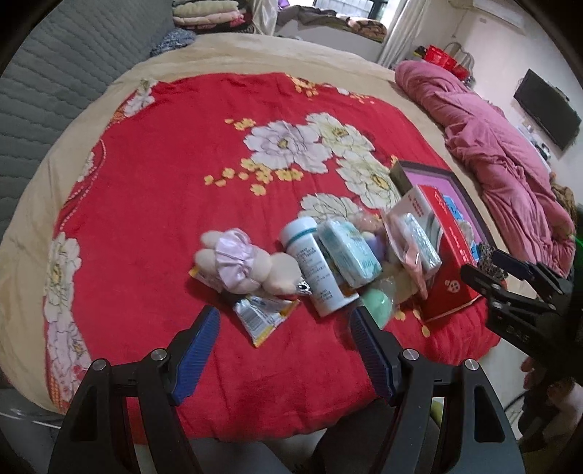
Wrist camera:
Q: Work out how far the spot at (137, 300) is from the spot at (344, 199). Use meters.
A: ~0.313 meters
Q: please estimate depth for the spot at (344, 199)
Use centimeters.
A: ~33.4 centimeters
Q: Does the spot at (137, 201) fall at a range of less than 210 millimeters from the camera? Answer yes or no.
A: no
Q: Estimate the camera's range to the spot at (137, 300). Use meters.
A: ~0.201 meters
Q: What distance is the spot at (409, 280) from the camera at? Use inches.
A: ~9.2 inches
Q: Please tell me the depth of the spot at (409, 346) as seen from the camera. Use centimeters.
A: ~22.8 centimeters
